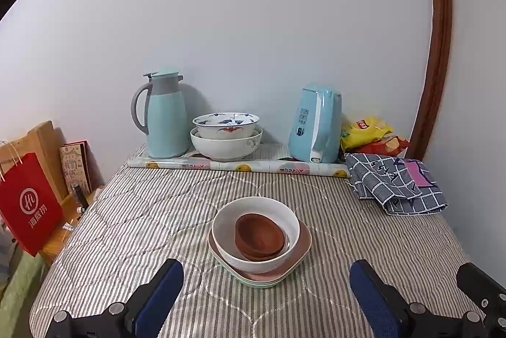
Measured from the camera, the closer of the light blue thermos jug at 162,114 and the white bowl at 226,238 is the white bowl.
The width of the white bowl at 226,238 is 0.119 meters.
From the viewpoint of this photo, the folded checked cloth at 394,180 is 0.503 meters away.
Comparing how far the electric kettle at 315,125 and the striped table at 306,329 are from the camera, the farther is the electric kettle.
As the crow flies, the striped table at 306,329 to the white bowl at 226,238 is 0.167 meters.
